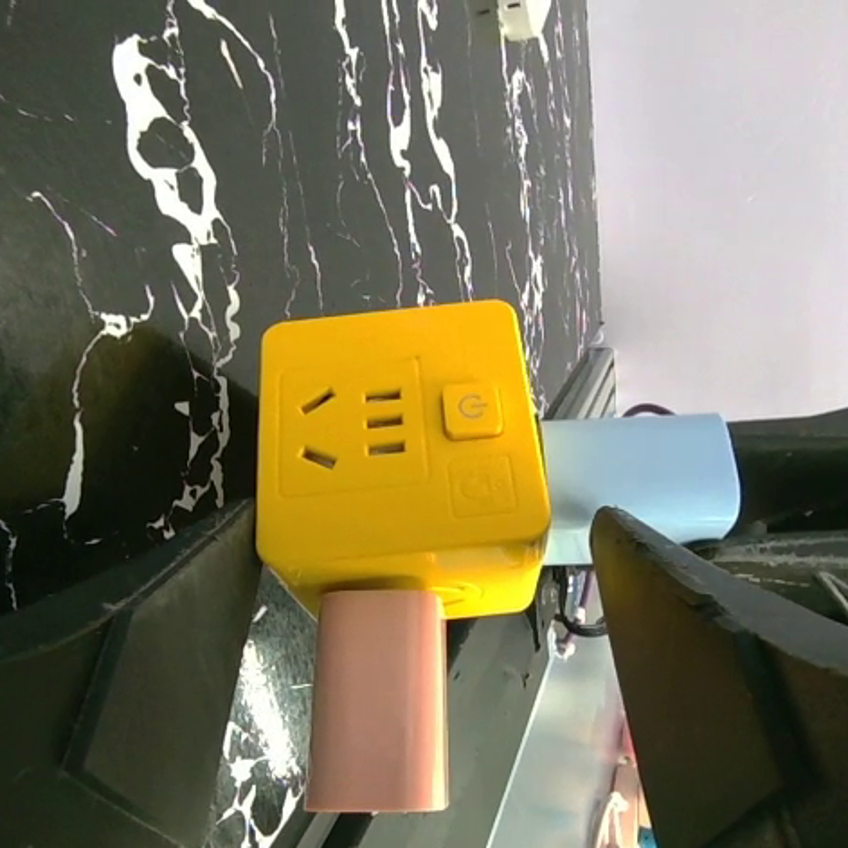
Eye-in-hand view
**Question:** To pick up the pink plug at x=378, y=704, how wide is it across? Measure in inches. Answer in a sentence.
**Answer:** The width of the pink plug at x=378, y=704 is 1.0 inches.

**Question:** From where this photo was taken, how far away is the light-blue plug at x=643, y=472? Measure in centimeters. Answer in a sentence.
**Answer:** From the lens, the light-blue plug at x=643, y=472 is about 15.5 centimeters away.

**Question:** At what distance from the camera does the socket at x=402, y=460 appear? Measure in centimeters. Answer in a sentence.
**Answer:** Measured from the camera, the socket at x=402, y=460 is 14.3 centimeters away.

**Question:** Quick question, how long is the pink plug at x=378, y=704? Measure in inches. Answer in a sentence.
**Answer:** Judging from the image, the pink plug at x=378, y=704 is about 1.6 inches long.

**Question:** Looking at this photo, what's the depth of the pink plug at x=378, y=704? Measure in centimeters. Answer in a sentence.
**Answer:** Relative to the camera, the pink plug at x=378, y=704 sits at a depth of 13.5 centimeters.

